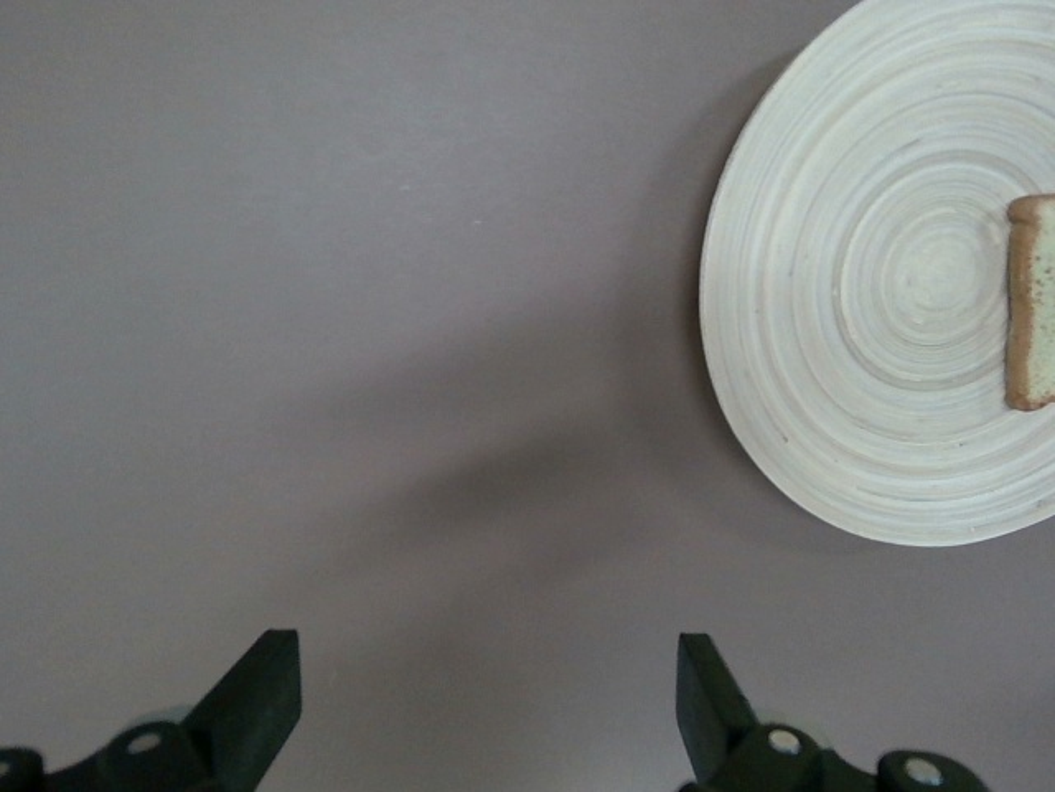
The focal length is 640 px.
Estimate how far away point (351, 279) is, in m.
0.329
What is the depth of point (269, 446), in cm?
34.2
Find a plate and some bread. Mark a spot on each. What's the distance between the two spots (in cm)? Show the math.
Plate: pixel (854, 271), depth ≈ 33.8 cm
Bread: pixel (1031, 251), depth ≈ 33.1 cm
Offset across the image ≈ 9.0 cm
Depth offset = 33.8 − 33.1 = 0.7 cm
Distance = √(offset across the image² + depth offset²) = √(9.0² + 0.7²) = 9.0 cm
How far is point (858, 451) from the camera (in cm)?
35.7
